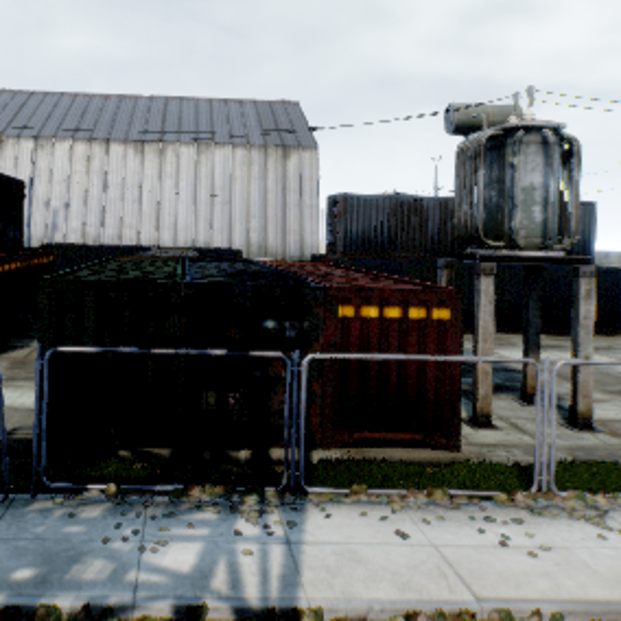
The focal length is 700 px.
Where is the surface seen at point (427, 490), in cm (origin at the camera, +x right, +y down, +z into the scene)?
(163, 258, 1114)

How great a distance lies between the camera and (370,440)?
14.3 m

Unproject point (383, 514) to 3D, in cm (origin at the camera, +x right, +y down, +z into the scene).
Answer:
(94, 281, 1061)

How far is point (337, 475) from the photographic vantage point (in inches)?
483

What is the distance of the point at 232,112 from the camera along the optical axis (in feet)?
206

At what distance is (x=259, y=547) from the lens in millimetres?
9183

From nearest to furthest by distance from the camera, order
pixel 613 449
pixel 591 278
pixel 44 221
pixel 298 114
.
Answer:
1. pixel 613 449
2. pixel 591 278
3. pixel 44 221
4. pixel 298 114

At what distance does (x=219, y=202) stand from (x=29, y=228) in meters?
15.0

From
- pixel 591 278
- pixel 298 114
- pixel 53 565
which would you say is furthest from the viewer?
pixel 298 114

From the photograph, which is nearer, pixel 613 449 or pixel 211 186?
pixel 613 449

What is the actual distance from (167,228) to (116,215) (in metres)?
4.14

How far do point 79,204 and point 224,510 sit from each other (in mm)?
47450

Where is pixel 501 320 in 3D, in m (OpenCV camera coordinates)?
(7.95, 0.17, 31.83)

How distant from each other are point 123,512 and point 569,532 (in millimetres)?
6069

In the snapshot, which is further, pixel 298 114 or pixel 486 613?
pixel 298 114

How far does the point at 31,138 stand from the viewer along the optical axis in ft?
173

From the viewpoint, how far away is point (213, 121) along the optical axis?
60.2 meters

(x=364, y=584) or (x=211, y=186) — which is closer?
(x=364, y=584)

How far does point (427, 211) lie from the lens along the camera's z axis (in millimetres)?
33322

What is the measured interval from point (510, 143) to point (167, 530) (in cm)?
1105

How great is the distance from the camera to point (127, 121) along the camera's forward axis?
2288 inches

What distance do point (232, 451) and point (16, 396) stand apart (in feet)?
19.9

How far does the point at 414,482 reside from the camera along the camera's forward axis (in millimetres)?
12384
